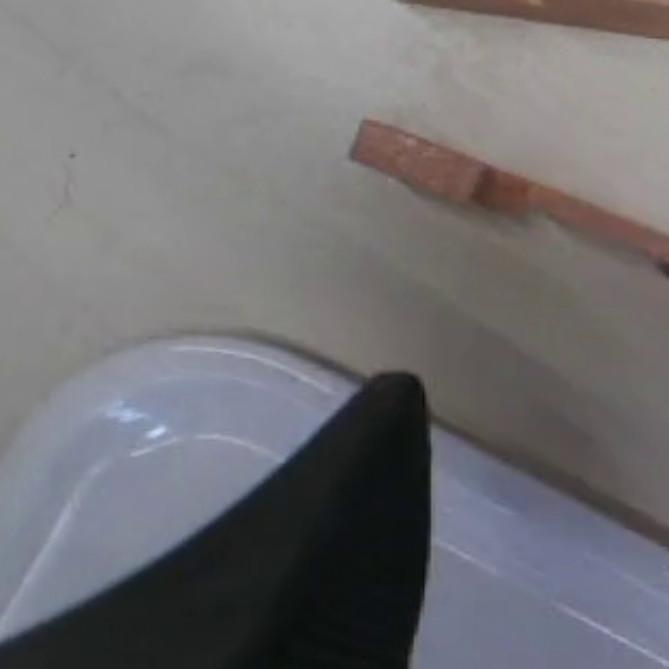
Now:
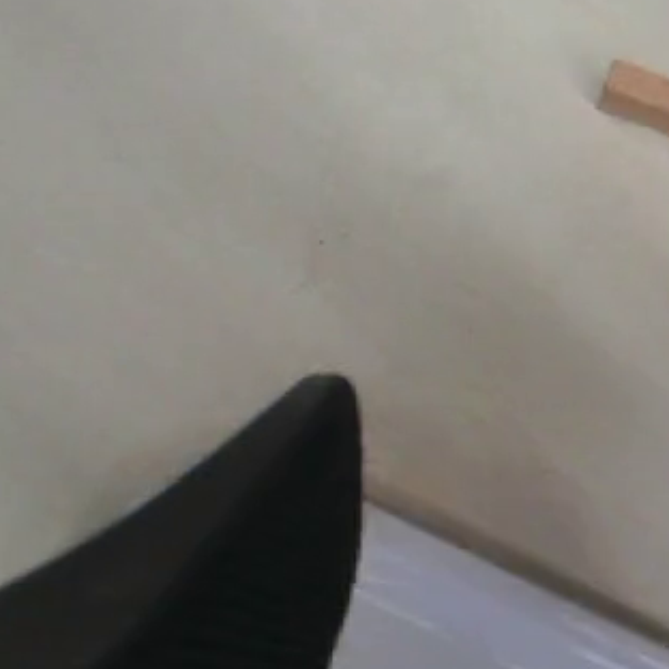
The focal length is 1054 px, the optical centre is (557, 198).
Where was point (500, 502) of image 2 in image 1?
hidden
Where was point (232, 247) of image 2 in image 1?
out of view
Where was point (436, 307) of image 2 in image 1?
[226, 226]
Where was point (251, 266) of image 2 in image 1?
out of view
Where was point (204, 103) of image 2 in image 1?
out of view
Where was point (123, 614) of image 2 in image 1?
on the gripper
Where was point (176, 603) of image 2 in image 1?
on the gripper
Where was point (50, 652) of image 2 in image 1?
on the gripper
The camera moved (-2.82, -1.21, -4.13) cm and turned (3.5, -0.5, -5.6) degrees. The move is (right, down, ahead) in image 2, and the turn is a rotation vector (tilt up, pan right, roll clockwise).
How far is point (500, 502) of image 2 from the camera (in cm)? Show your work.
Same point in image 1: hidden, so can't triangulate
Depth by eye ≈ 20.9 cm
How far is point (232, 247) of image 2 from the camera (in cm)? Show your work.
Same point in image 1: out of view, so can't triangulate
Depth by eye ≈ 21.1 cm
